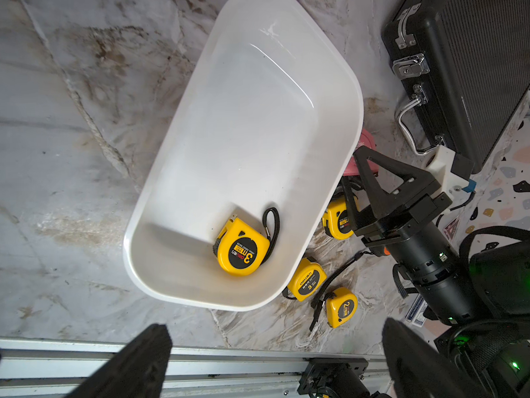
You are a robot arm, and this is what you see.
### Tell me if the black ribbed briefcase is further right than the fingers. Yes or no?
yes

### Looking at the wrist camera feed, what's the up/down separation between the black ribbed briefcase and the gripper's pointing line? In mm, please. Positive means up.
130

### Along the approach vector, what's the offset from the TCP to the black ribbed briefcase? In mm, please.
266

